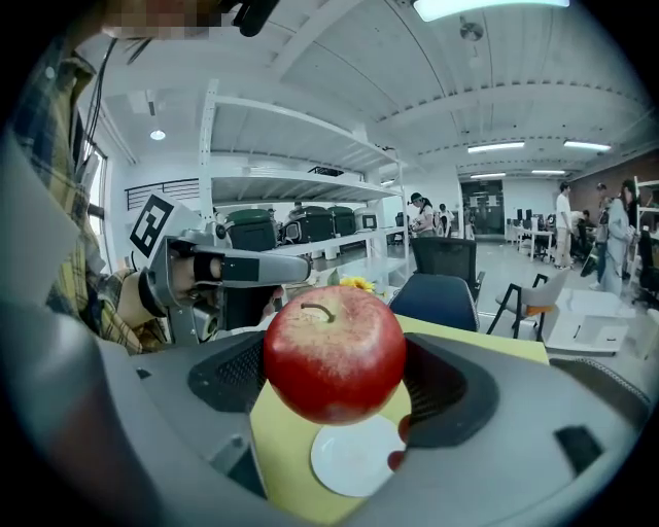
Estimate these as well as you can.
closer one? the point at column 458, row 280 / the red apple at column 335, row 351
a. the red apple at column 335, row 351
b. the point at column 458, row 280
a
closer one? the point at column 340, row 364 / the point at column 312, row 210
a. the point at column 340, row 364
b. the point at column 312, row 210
a
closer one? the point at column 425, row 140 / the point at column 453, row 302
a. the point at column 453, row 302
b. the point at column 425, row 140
a
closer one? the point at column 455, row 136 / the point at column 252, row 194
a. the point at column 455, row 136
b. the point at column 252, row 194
b
